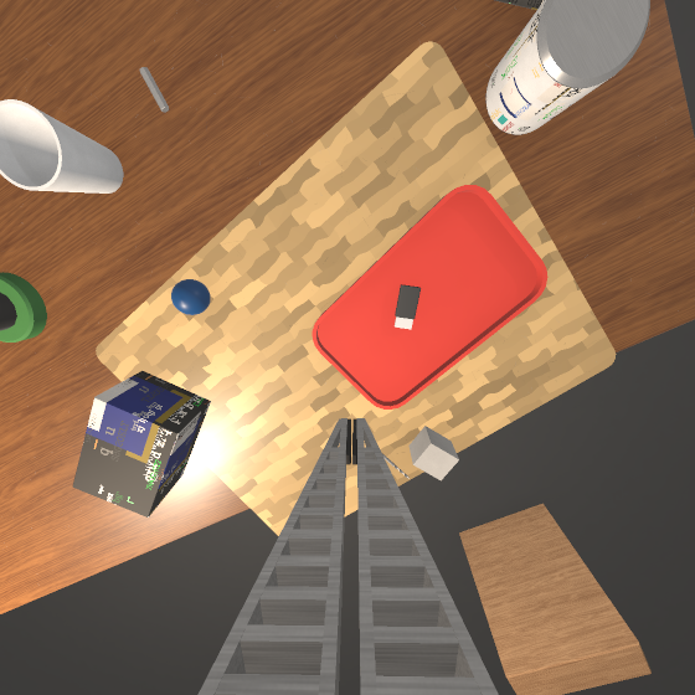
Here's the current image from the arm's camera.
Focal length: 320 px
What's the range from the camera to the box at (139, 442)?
roughly 14.8 inches

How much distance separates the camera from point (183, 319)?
roughly 16.3 inches

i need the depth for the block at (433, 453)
roughly 16.0 inches

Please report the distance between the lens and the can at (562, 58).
roughly 8.9 inches

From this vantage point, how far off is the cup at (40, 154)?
roughly 12.7 inches

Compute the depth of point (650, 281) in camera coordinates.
roughly 14.5 inches

